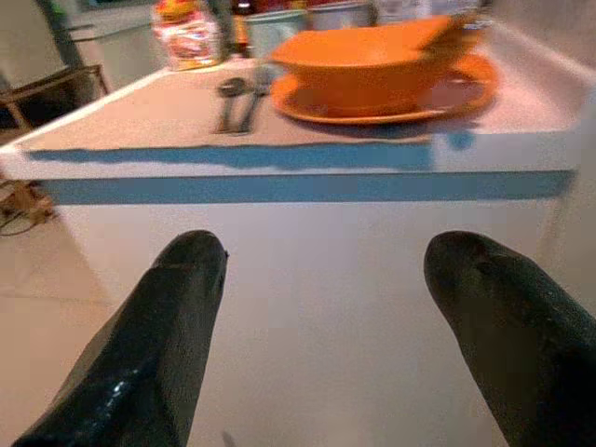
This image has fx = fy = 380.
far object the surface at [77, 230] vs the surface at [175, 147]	surface at [77, 230]
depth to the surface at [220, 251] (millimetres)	97
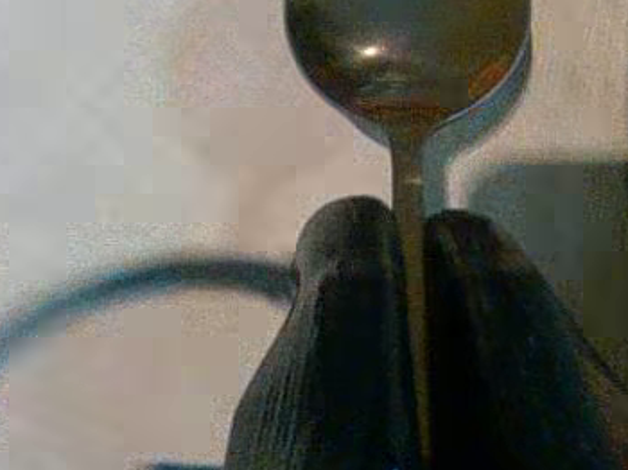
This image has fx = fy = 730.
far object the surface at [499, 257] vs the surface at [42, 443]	surface at [42, 443]
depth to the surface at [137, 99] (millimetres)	162
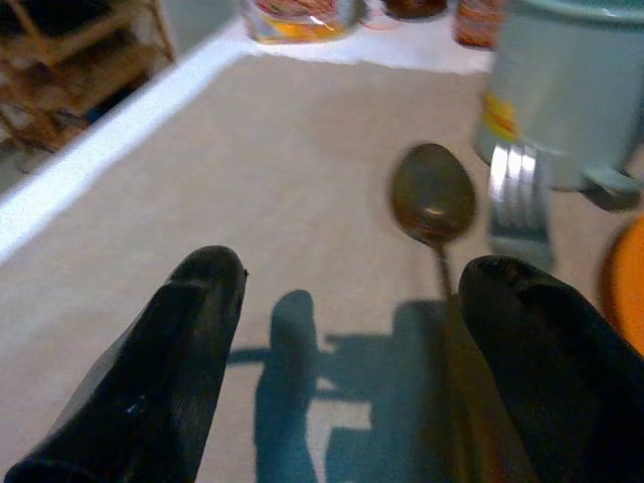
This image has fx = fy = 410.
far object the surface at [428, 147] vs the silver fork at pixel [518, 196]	surface at [428, 147]
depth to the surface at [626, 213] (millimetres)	168
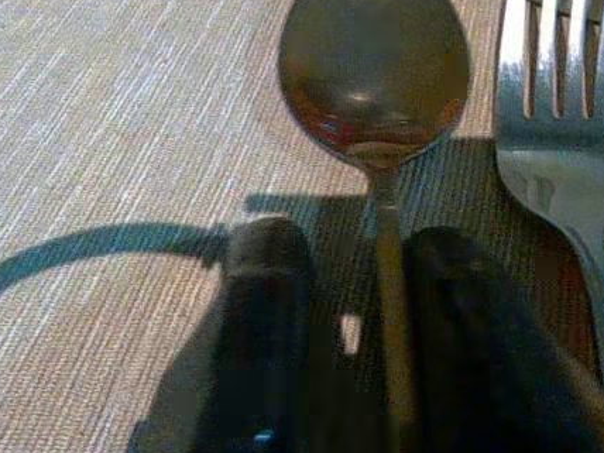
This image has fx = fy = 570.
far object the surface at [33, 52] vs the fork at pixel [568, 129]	surface at [33, 52]
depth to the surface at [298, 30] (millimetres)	137
